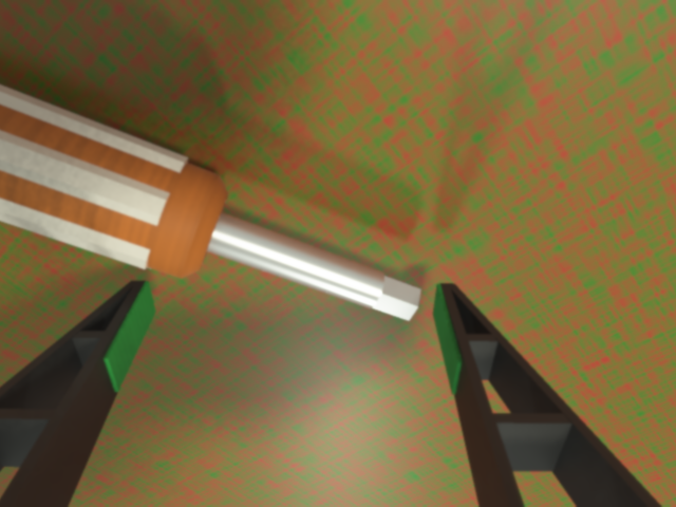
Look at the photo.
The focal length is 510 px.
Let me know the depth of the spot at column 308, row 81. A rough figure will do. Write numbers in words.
One hundred four millimetres
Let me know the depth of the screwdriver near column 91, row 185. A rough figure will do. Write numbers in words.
Ninety-two millimetres
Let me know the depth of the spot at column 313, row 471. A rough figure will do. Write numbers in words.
One hundred seventy-nine millimetres
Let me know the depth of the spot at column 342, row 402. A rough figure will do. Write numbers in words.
One hundred fifty-nine millimetres
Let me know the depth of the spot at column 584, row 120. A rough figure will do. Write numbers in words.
One hundred eight millimetres
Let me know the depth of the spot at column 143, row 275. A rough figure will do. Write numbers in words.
One hundred thirty-two millimetres
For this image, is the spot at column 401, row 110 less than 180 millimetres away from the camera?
Yes
